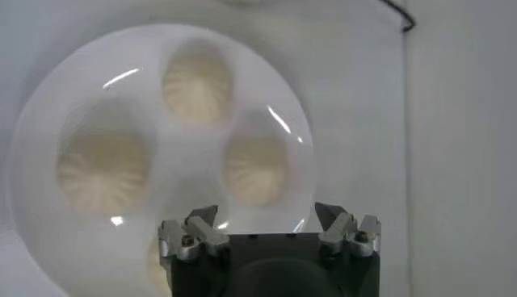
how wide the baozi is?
Best guess: 8.1 cm.
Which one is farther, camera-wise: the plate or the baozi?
It's the baozi.
